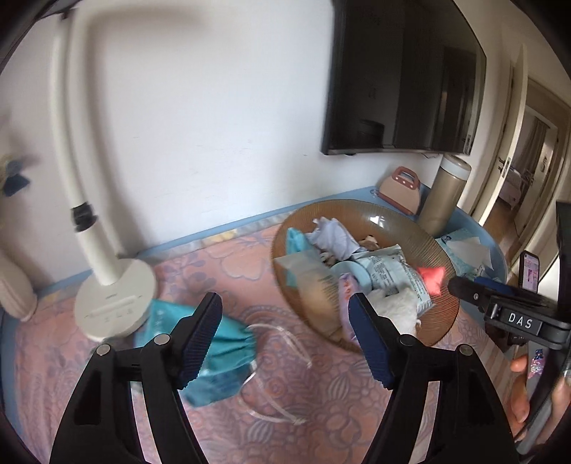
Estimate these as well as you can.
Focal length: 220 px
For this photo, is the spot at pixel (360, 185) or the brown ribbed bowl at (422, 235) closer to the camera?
brown ribbed bowl at (422, 235)
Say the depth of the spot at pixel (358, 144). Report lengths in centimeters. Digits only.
32.8
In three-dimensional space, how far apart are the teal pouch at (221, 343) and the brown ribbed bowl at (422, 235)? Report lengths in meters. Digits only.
0.336
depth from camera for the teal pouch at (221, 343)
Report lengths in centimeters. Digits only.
20.9
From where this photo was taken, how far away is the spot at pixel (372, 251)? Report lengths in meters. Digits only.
0.313
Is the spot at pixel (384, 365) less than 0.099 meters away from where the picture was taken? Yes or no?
Yes.
